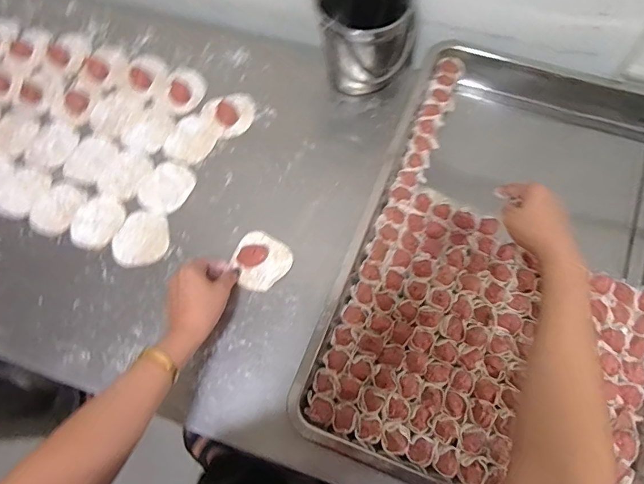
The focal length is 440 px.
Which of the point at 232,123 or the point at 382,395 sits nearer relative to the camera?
the point at 382,395

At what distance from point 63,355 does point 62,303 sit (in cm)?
7.2

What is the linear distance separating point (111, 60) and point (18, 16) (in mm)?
209

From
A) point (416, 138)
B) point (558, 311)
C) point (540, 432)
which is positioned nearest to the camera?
point (540, 432)

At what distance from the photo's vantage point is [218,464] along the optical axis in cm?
115.3

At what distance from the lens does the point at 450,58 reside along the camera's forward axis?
26.06 inches

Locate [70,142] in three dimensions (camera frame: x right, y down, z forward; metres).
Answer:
(-0.391, -0.155, 0.698)

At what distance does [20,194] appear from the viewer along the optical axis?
0.67m

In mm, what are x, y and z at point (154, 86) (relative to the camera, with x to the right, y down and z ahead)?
(-271, -251, 726)

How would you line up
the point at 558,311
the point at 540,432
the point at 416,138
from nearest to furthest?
the point at 540,432
the point at 558,311
the point at 416,138

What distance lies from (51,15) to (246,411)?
0.76 m

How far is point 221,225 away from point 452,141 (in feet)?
1.55

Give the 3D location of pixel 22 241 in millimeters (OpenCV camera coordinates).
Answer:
(-433, 0, 645)

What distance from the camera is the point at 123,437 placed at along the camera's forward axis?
15.73 inches

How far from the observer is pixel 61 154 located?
0.69 m

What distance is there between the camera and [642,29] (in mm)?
567

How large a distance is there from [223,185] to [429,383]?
39.4cm

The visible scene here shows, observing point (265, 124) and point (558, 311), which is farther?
point (265, 124)

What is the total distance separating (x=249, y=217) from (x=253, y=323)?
0.15m

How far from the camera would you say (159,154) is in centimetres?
67.5

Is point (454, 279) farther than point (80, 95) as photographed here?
No

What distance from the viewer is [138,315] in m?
0.59

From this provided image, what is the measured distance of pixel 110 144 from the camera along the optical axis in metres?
0.69
